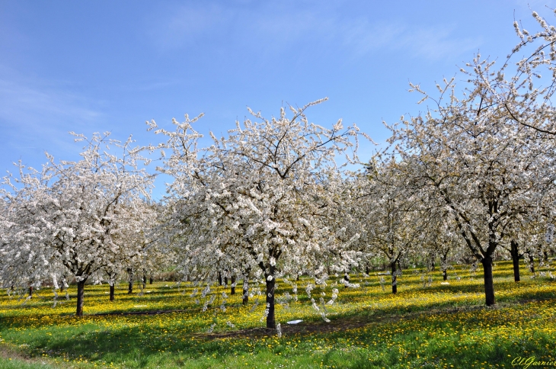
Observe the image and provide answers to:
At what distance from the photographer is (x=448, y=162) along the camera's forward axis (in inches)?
583

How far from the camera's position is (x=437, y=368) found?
8.69 metres

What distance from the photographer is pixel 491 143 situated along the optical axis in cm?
1338

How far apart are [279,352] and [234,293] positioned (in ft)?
70.1

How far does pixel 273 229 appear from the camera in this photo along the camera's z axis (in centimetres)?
1203

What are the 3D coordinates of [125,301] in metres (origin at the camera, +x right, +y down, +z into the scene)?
(-13.37, 10.23, 29.95)

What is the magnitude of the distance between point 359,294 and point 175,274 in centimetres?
1608

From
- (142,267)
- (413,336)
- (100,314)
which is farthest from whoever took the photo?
(142,267)

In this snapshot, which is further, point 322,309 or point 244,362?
point 322,309

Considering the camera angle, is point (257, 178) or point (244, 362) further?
point (257, 178)

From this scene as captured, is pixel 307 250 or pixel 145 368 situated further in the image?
pixel 307 250

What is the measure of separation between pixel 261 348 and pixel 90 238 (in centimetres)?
1406

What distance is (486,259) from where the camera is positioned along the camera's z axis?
1605cm

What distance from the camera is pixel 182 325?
16641 millimetres

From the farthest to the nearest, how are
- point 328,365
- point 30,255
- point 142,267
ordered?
point 142,267, point 30,255, point 328,365

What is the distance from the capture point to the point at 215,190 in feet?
42.3

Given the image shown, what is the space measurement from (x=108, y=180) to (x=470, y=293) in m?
24.7

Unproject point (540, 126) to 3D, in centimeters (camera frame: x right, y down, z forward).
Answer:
(975, -217, 1272)

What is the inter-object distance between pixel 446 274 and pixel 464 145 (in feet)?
90.3

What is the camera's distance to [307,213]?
13773 mm

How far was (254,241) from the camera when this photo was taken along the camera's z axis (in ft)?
40.6

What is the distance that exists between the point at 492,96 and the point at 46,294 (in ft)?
159

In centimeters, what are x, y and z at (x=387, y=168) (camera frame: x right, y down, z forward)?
(528, -75, 1655)
